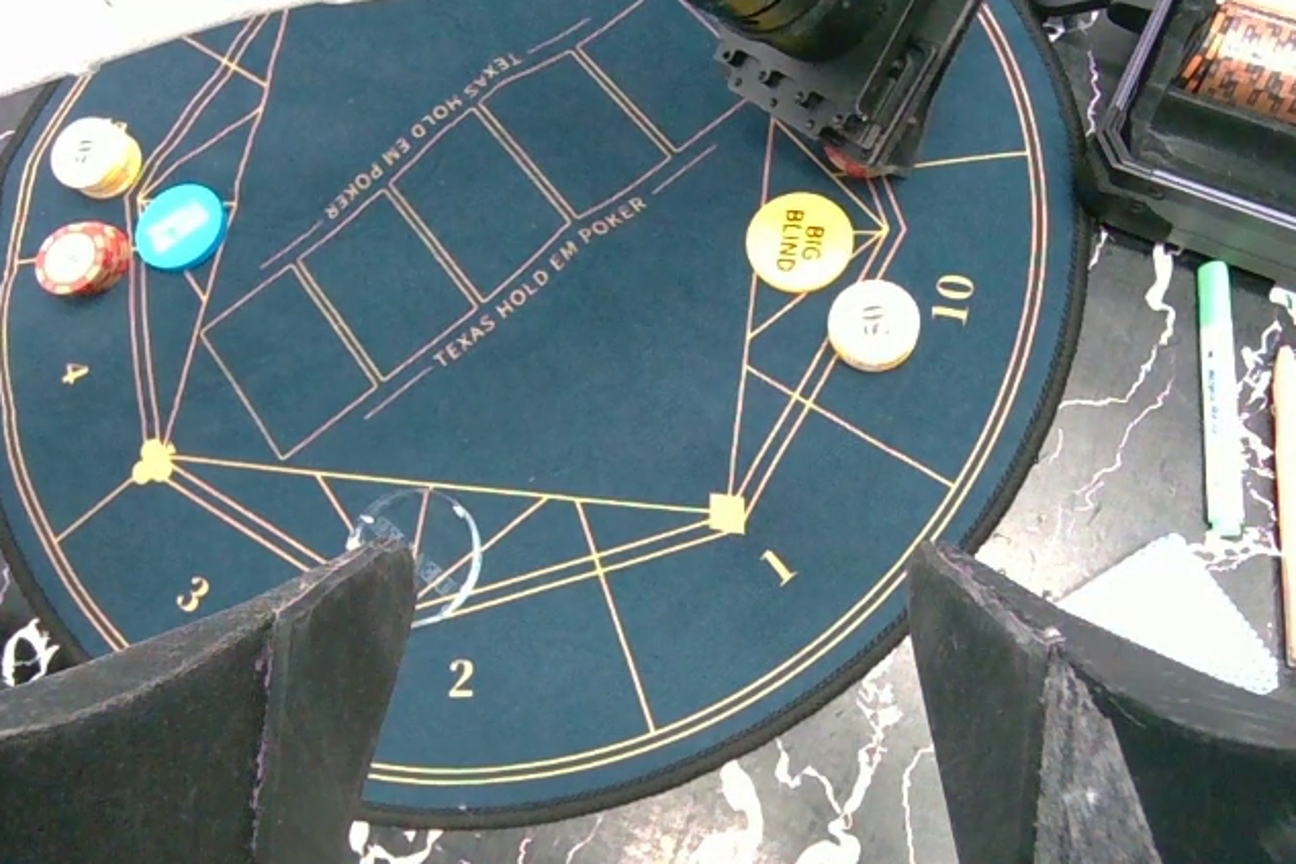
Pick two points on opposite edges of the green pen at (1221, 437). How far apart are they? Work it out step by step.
Physical size ≈ 12.4 cm
Opposite edges: (1214, 262), (1226, 537)
Size in pixels = √((1226 − 1214)² + (537 − 262)²) = 275 px
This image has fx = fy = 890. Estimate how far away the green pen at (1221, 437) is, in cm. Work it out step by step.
Depth = focal length × physical size ÷ size in pixels = 890 × 12.4 ÷ 275 = 40.1 cm
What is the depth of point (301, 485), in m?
0.43
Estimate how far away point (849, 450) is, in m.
0.40
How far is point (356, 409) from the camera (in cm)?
43.6
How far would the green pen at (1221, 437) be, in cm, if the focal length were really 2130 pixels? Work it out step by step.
Depth = focal length × physical size ÷ size in pixels = 2130 × 12.4 ÷ 275 = 96.0 cm
